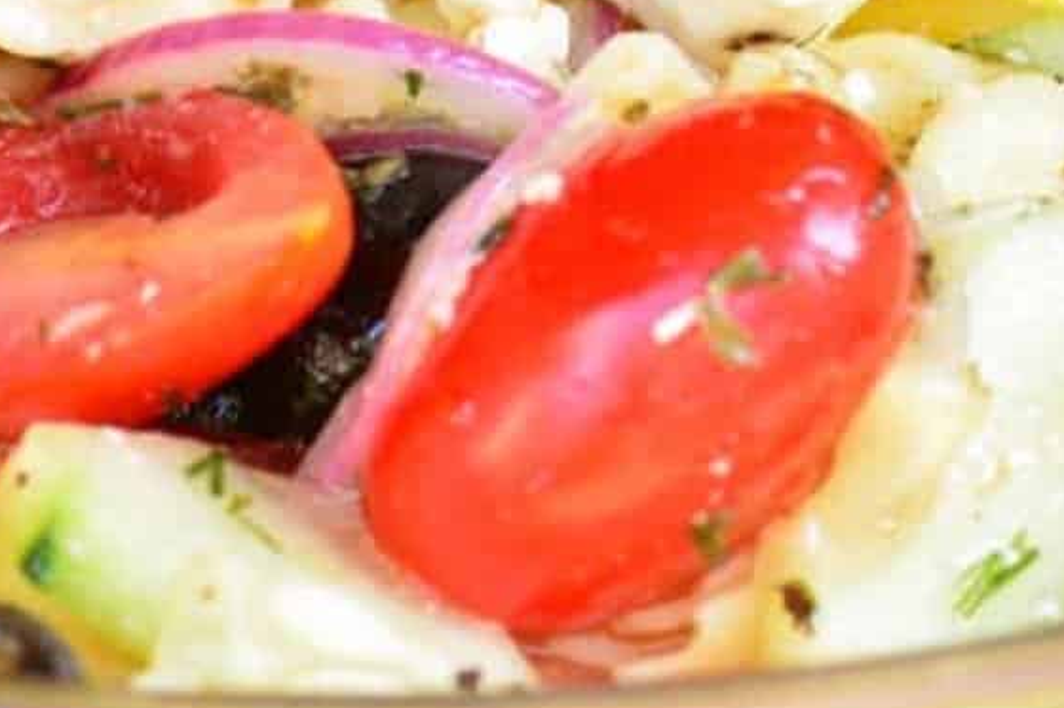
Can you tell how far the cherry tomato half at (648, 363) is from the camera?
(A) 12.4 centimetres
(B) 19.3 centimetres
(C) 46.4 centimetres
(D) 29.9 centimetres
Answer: (D)
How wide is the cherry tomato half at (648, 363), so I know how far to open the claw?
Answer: 1.9 centimetres.
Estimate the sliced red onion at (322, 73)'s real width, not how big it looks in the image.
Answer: 0.5 centimetres.
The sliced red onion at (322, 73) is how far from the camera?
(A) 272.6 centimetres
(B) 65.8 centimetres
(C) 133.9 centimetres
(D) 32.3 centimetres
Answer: (D)
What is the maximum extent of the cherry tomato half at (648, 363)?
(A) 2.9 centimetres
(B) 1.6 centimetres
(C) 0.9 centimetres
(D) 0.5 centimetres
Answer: (A)
